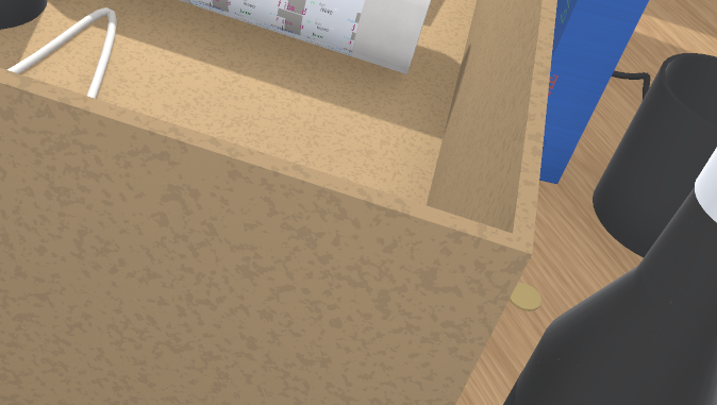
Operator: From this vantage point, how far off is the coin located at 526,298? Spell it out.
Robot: fifty-one centimetres
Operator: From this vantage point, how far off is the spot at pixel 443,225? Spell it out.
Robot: twenty centimetres
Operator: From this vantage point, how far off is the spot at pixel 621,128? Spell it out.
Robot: sixty-seven centimetres
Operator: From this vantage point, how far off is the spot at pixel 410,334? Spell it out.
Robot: twenty-two centimetres
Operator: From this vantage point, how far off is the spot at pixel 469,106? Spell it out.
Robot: forty-six centimetres
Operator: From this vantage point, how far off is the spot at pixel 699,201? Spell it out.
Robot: twenty-four centimetres
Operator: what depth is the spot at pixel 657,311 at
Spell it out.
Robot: twenty-six centimetres
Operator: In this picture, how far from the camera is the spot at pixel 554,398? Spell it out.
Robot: twenty-eight centimetres
